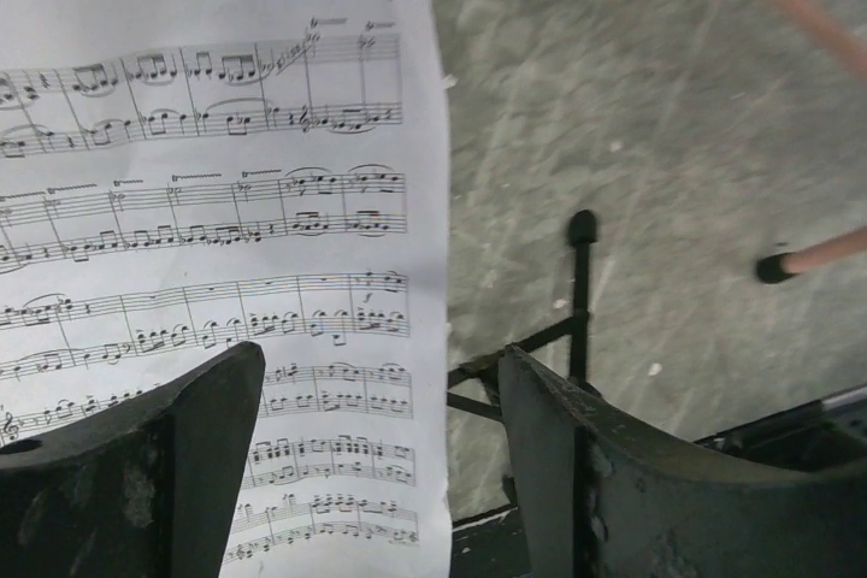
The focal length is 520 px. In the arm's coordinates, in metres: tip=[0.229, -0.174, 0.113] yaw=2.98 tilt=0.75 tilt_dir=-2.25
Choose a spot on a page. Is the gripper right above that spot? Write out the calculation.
Page: pixel (170, 159)
Going straight down, the gripper lands at: (306, 289)
Gap right in the image ~ -0.048 m
Gap up in the image ~ 0.053 m
Image right, in the arm's axes = (cos(yaw), sin(yaw)) = (cos(2.98), sin(2.98)) = (-0.987, 0.161)
Image up, in the arm's axes = (-sin(yaw), cos(yaw)) = (-0.161, -0.987)
Move = gap right * image right + gap up * image up = -0.048 * (-0.987, 0.161) + 0.053 * (-0.161, -0.987) = (0.039, -0.060) m
Target = tip + move = (0.229, -0.174) + (0.039, -0.060) = (0.268, -0.234) m
Length of the move = sqrt(0.039**2 + (-0.060)**2) = 0.072 m
Lined up (within 0.02 m)? 0.072 >= 0.02, so no
